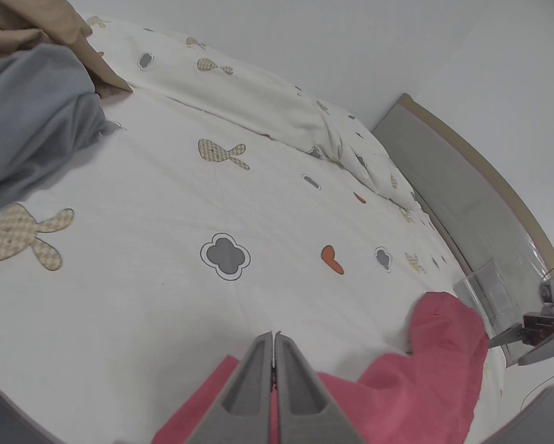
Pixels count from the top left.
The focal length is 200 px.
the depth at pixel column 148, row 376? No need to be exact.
Pixel column 148, row 376 appears at a camera distance of 9cm.
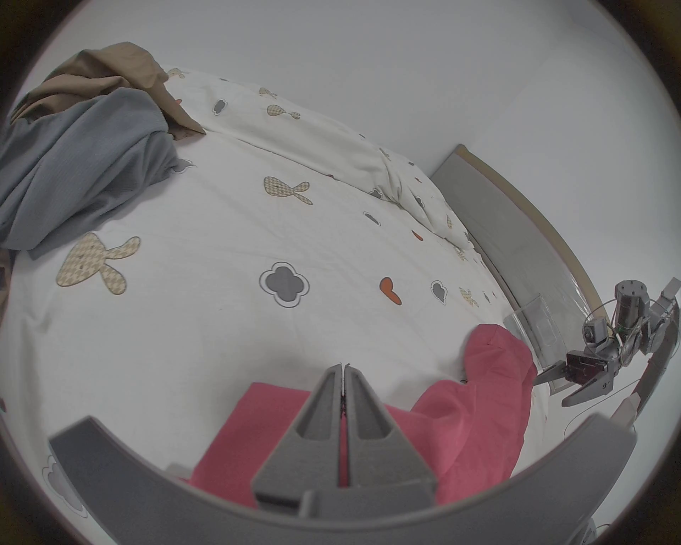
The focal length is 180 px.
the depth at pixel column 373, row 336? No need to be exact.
Pixel column 373, row 336 appears at a camera distance of 18cm.
